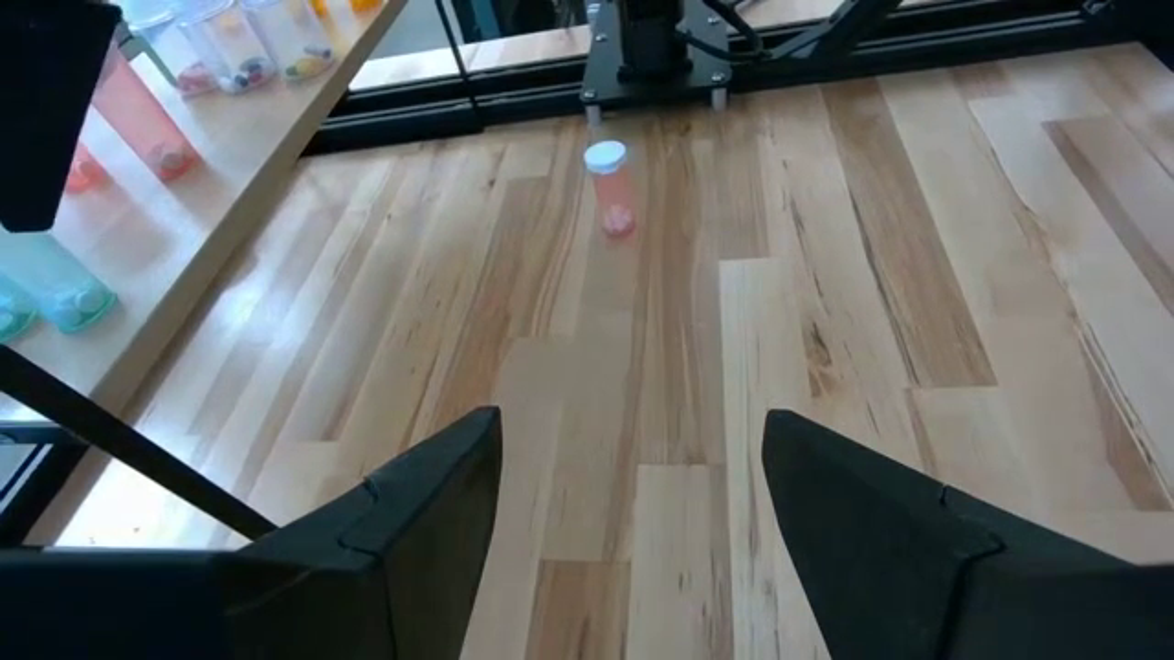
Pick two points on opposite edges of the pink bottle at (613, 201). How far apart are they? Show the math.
Physical size ≈ 6.5 cm
Opposite edges: (602, 141), (620, 235)
Size in the image = √((620 − 602)² + (235 − 141)²) = 96 px
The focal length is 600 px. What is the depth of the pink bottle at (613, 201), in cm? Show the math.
Depth = focal length × physical size / size in the image = 600 × 6.5 / 96 = 40.6 cm
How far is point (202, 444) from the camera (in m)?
0.36
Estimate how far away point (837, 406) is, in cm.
29.6
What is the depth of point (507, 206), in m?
0.46
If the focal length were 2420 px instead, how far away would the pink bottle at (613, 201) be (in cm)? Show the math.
Depth = focal length × physical size / size in the image = 2420 × 6.5 / 96 = 163.9 cm
